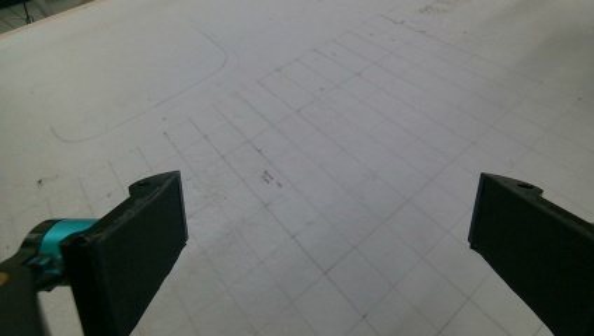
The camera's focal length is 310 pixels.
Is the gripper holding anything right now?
No, nothing.
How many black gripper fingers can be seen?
Two.
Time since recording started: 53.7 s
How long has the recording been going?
53.7 s
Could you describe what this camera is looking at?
The camera looks down at a pale, slightly worn surface marked with a grid of thin dark lines and a curved line toward the upper left. Two black gripper fingers reach in from the left and right edges, with a teal band visible on the left. There are a few small dark marks on the surface, but no objects between the fingers.
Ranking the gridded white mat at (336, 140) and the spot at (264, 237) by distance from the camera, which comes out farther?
The gridded white mat at (336, 140)
